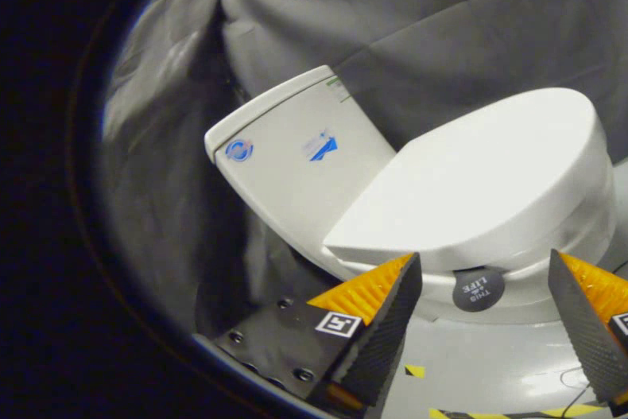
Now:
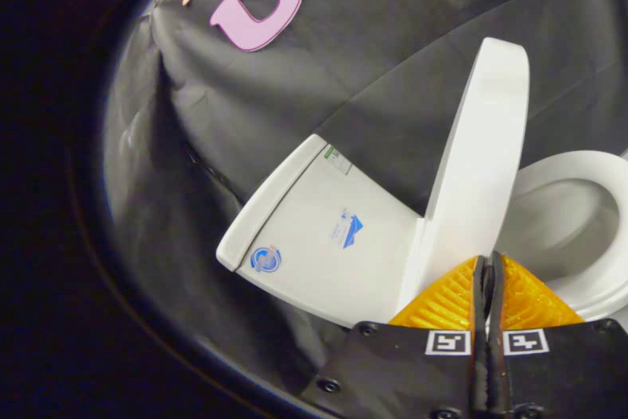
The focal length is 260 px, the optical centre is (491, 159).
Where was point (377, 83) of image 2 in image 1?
[398, 35]
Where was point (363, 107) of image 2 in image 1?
[381, 55]
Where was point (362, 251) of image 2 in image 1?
[326, 170]
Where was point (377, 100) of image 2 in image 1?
[394, 50]
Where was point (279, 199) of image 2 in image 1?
[272, 107]
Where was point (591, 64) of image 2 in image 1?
[616, 52]
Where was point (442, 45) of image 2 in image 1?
[464, 8]
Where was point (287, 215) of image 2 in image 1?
[273, 120]
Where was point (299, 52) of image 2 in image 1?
[337, 2]
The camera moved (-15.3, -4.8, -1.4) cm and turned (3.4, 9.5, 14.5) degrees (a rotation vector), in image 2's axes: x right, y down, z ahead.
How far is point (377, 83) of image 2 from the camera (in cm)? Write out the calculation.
Match in image 1: (398, 35)
Lens distortion: too large to triangulate
Depth by eye ≈ 58.4 cm
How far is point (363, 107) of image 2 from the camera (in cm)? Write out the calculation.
Match in image 1: (381, 55)
Lens distortion: too large to triangulate
Depth by eye ≈ 59.5 cm
